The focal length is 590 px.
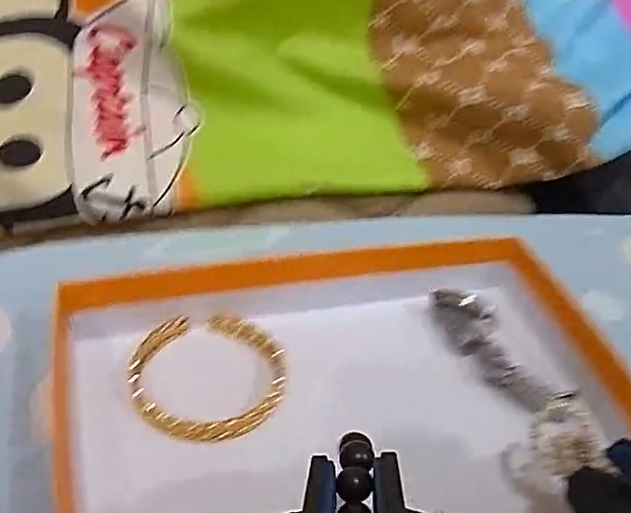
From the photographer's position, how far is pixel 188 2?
326 millimetres

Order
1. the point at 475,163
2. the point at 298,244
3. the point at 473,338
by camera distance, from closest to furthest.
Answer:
the point at 473,338, the point at 298,244, the point at 475,163

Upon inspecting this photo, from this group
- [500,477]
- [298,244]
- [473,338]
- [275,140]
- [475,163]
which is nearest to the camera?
[500,477]

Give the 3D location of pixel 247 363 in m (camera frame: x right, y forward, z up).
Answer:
(-0.027, 0.225, -0.041)

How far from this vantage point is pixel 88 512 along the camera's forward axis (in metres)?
0.169

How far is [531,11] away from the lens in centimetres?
41.8

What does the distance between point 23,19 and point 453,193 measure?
11.79 inches

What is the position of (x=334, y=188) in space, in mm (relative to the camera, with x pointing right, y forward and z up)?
(12, 366, 42)

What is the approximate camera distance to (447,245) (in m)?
0.259

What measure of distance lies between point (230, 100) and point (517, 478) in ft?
0.897

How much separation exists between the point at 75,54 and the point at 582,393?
32.0cm

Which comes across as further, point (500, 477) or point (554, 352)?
point (554, 352)

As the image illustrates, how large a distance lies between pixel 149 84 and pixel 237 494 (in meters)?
0.254

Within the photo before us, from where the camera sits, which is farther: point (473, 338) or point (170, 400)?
point (473, 338)

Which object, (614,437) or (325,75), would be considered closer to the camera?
(614,437)

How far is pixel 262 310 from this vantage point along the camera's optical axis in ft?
0.807

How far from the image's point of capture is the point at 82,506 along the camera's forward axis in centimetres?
17.0

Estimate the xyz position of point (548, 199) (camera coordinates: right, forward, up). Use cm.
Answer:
(18.0, 43.4, 4.7)

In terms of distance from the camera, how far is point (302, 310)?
25.2cm

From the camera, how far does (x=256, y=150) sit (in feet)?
1.179

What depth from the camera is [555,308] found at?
9.64 inches

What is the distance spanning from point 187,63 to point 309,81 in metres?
0.082

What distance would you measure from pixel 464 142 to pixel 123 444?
305mm
